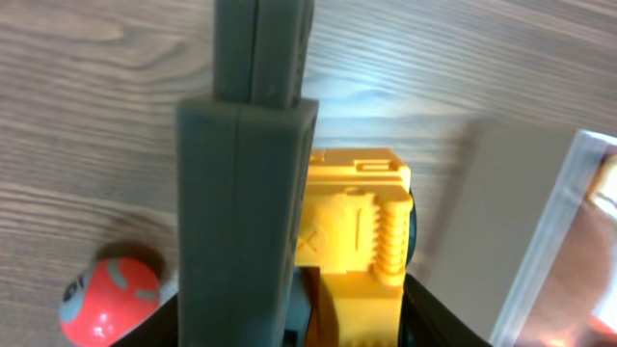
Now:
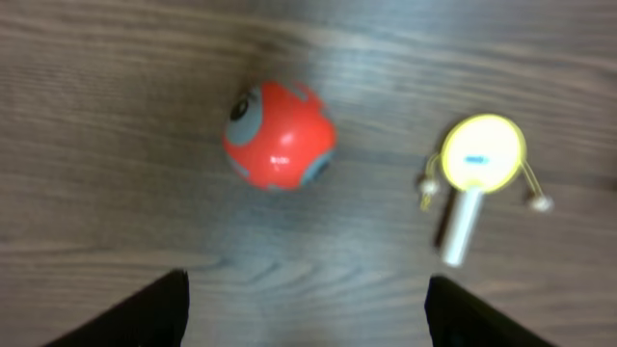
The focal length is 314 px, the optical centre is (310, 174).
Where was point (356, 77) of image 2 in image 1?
hidden
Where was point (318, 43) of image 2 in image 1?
[162, 221]
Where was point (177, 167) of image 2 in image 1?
[40, 304]
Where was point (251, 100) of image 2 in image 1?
[82, 284]
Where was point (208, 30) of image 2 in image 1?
[74, 207]
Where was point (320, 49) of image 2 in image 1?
[163, 225]
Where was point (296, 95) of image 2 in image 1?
[117, 282]
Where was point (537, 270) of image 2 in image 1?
out of view
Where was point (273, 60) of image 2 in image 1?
[126, 230]
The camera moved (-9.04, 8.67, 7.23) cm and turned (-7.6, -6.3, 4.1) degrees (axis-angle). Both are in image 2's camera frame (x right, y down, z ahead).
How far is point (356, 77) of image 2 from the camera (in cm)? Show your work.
Same point in image 1: hidden, so can't triangulate
Estimated depth ≈ 19.0 cm
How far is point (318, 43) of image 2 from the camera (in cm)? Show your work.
Same point in image 1: (162, 221)
Lens distortion: small
Corrected for the turn = (162, 221) rotated by (7.6, 6.3, -4.1) degrees = (206, 187)
Parallax in y = 187 − 43 = 144 px
Pixels from centre = 187 − 174 = 13 px
Depth = (focal length × move down − pixels from centre × move ahead) ÷ parallax = (314 × 8.67 − 13 × 7.23) ÷ 144 = (2722.38 − 93.99) ÷ 144 = 2628.39 ÷ 144 = 18.3 cm
